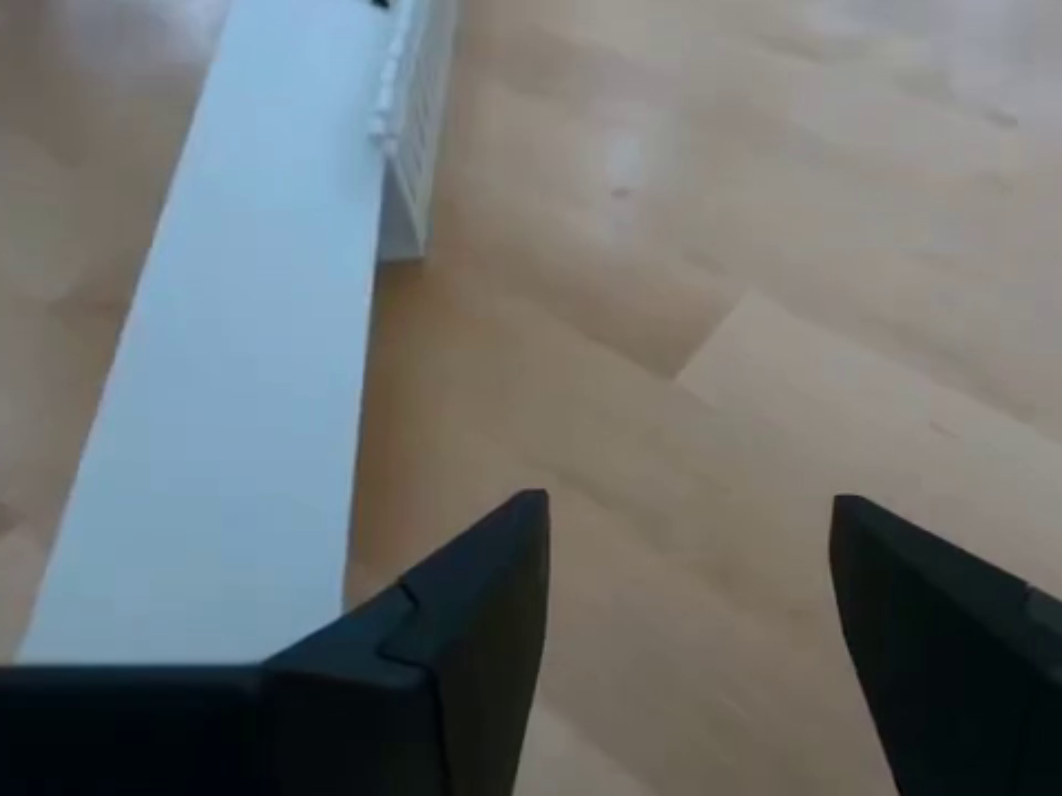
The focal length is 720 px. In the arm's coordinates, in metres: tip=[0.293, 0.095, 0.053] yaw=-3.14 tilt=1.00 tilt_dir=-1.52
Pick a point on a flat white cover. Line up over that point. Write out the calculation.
Flat white cover: at (235, 379)
Going straight down, the gripper lands at: (676, 656)
Error right in the picture ≈ -0.096 m
Error up in the picture ≈ 0.047 m
Picture right, in the arm's axes = (cos(yaw), sin(yaw)) = (cos(-3.14), sin(-3.14)) = (-1.000, -0.002)
Picture up, in the arm's axes = (-sin(yaw), cos(yaw)) = (0.002, -1.000)
Move = error right × picture right + error up × picture up = -0.096 × (-1.000, -0.002) + 0.047 × (0.002, -1.000) = (0.096, -0.047) m
Target = tip + move = (0.293, 0.095) + (0.096, -0.047) = (0.389, 0.048) m
Distance to move = √(0.096² + (-0.047)²) = 0.107 m
Lined up before moving (within 0.02 m)? 0.107 ≥ 0.02, so no
